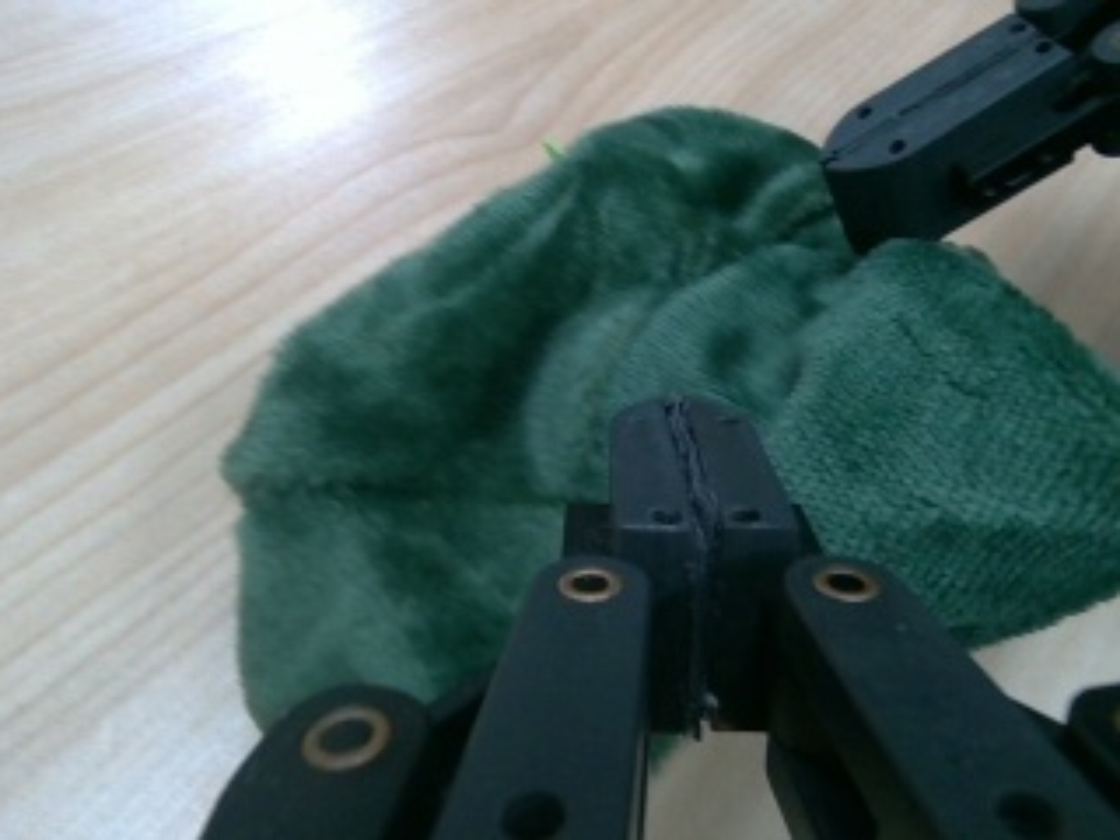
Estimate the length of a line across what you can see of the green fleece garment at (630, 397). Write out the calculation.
Real size ≈ 12.0 cm
Edges: (237, 442), (1082, 347)
Size in the image = √((1082 − 237)² + (442 − 347)²) = 850 px
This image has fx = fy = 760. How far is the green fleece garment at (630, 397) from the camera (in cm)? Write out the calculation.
Distance from the camera = focal length × real size ÷ size in the image = 760 × 12.0 ÷ 850 = 10.7 cm
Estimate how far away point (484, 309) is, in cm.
13.8
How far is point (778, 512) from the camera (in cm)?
8.1
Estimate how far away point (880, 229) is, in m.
0.137
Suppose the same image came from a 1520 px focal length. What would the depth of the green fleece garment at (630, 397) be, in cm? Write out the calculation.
Distance from the camera = focal length × real size ÷ size in the image = 1520 × 12.0 ÷ 850 = 21.5 cm
